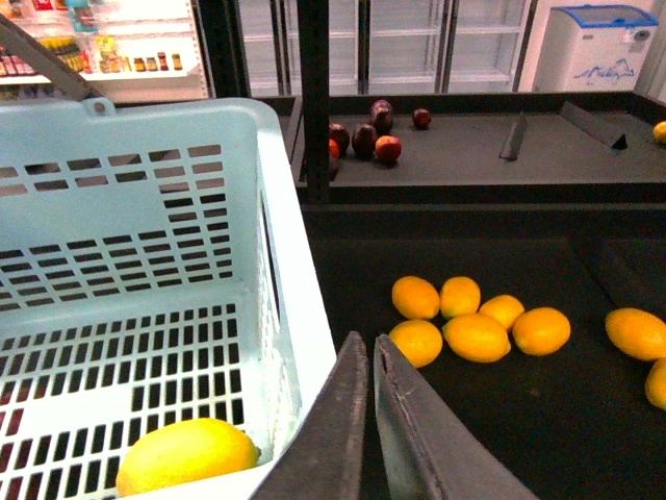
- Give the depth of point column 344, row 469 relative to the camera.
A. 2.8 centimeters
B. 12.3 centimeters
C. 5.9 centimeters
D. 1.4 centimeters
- C
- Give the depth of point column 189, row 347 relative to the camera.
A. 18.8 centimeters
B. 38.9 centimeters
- B
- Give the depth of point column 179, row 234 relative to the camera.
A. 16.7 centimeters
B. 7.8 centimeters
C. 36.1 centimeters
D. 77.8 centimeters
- C
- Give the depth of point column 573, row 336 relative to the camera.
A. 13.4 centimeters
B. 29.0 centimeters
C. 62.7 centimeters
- C
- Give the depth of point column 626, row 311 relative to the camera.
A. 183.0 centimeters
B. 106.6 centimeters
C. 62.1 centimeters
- C
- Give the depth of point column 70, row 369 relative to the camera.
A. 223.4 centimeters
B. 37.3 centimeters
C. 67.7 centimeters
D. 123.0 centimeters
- B
